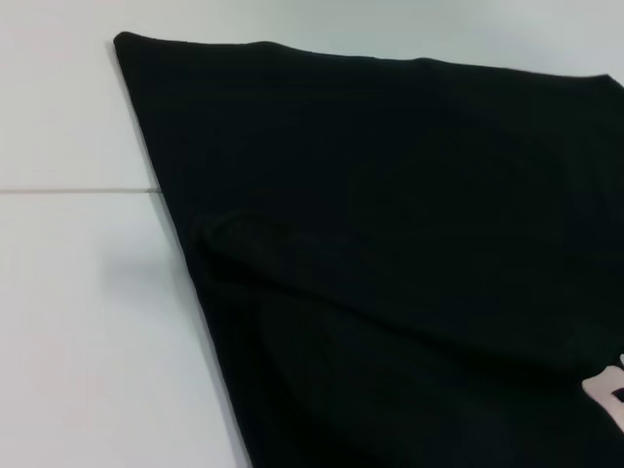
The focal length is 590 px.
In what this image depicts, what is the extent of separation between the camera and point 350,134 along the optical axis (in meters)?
0.430

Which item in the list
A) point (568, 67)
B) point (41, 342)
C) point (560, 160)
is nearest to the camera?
point (41, 342)

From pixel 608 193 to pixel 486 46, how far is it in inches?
10.16

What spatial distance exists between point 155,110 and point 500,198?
24.4 centimetres

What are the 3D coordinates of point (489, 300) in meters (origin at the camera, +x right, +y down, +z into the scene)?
(0.104, 0.035, 0.336)

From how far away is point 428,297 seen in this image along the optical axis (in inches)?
12.58

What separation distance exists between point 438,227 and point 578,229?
117 millimetres

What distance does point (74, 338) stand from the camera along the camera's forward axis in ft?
0.805

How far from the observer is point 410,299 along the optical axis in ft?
1.024

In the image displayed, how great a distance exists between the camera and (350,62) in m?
0.514

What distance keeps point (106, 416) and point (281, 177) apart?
186mm

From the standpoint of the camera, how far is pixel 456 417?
0.869ft

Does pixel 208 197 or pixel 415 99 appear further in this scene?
pixel 415 99

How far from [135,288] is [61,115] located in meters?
0.141

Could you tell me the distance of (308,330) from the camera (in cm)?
27.3

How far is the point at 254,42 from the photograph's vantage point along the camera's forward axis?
488mm

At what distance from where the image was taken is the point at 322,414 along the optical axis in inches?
9.66

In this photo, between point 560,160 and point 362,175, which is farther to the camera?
point 560,160

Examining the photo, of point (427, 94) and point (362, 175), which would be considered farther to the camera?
point (427, 94)

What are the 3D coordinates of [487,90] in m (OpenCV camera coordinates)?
(0.169, -0.137, 0.556)

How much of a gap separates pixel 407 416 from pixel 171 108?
24.6 cm

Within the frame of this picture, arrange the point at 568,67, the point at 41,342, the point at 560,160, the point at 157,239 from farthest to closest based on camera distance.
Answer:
the point at 568,67 > the point at 560,160 > the point at 157,239 > the point at 41,342

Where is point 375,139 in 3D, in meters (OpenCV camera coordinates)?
(0.051, -0.072, 0.435)
